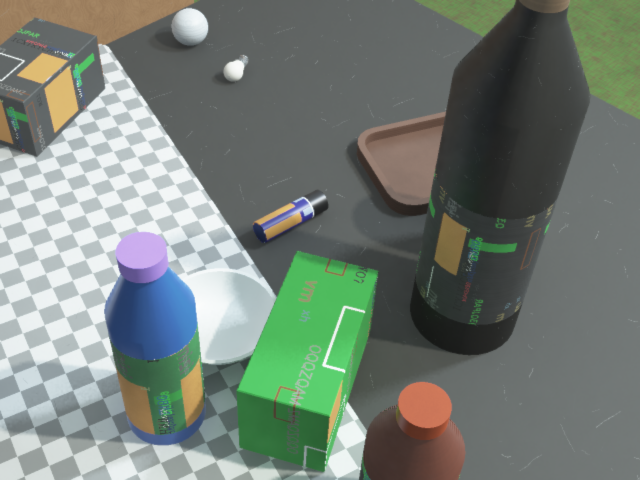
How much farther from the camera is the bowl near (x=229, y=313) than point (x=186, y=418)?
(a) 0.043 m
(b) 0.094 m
(b)
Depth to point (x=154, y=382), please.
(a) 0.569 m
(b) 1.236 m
(a)
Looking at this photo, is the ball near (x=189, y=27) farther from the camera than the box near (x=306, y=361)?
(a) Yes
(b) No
(a)
